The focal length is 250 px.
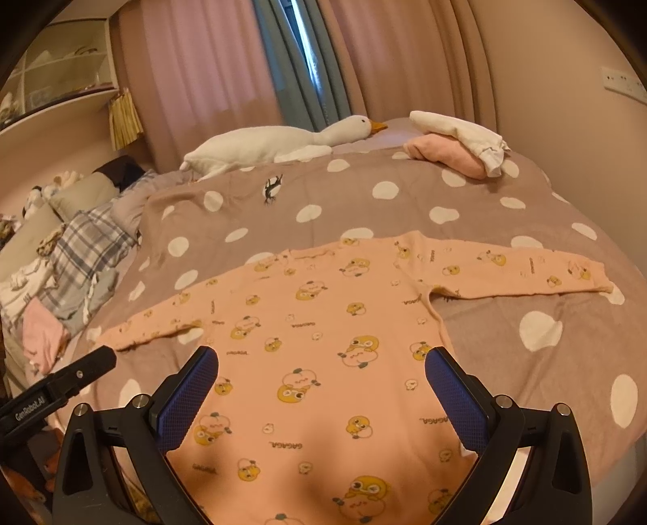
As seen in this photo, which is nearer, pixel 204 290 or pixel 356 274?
pixel 356 274

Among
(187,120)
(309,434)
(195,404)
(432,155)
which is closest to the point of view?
(195,404)

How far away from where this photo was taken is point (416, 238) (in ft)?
1.37

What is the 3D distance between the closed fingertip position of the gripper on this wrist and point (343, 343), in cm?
17.2

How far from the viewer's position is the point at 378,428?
0.662 ft

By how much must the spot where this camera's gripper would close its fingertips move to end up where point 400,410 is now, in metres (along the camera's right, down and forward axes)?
(0.074, 0.092, 0.082)

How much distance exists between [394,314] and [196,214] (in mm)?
673

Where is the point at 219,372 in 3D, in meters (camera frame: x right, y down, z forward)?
(-0.138, 0.127, 0.297)

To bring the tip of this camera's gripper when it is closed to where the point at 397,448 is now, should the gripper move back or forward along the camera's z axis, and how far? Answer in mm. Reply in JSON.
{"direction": "forward", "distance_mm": 52}

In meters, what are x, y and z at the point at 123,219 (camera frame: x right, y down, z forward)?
(-0.905, -0.268, 0.847)

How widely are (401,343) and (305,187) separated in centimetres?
52.7

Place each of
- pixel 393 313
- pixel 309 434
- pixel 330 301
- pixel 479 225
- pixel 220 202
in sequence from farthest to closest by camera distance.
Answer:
1. pixel 220 202
2. pixel 479 225
3. pixel 330 301
4. pixel 393 313
5. pixel 309 434

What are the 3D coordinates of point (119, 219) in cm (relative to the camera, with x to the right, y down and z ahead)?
(-93.3, -26.8, 84.4)

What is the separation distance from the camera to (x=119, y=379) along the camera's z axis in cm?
31.1

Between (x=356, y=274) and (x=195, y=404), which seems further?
(x=356, y=274)

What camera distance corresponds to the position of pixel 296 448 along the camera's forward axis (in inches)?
7.94

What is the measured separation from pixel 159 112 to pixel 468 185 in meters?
1.84

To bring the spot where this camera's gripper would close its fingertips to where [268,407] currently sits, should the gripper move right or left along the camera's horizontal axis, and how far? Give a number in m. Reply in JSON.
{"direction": "left", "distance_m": 0.061}

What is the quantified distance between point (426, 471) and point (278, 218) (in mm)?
617

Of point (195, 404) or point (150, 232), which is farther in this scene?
point (150, 232)

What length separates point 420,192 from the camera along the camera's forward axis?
1.812 ft

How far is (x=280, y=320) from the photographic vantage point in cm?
35.3

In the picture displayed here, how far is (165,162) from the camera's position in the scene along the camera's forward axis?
1403 mm

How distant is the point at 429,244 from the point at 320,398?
307 millimetres

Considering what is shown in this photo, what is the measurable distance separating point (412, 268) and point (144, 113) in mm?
1913

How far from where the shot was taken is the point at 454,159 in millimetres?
523

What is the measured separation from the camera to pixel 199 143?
1.34 metres
